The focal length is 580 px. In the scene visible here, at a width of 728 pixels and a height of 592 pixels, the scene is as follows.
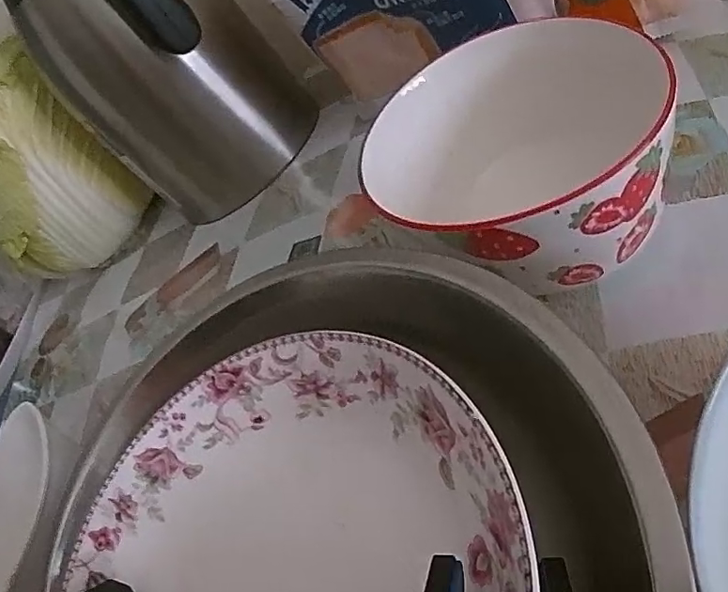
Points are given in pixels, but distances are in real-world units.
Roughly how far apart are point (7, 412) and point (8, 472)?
0.686 feet

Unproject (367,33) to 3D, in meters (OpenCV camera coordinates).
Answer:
(-0.005, -0.143, 0.292)

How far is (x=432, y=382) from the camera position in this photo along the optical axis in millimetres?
142

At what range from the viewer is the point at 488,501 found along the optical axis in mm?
124

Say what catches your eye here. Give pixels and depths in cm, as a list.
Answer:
- basin [573,369]: 12.0 cm
- cabbage [27,172]: 36.9 cm
- strawberry-print bowl [527,153]: 23.1 cm
- steel kettle [151,69]: 31.7 cm

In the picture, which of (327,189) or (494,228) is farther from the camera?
(327,189)

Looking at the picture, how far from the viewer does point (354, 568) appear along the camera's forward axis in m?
0.153

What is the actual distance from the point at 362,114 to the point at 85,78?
179 millimetres

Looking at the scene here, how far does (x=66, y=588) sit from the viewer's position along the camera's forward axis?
18.2cm

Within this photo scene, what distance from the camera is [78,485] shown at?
0.676 feet

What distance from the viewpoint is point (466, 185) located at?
0.775 feet

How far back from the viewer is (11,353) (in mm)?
508

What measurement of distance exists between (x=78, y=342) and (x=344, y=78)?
28.7cm

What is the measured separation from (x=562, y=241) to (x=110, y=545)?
0.628 feet

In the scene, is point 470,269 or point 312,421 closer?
point 470,269

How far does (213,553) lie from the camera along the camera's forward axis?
0.602 feet

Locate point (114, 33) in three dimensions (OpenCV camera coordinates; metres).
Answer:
(-0.155, -0.162, 0.299)

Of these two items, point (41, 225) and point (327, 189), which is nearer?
point (327, 189)
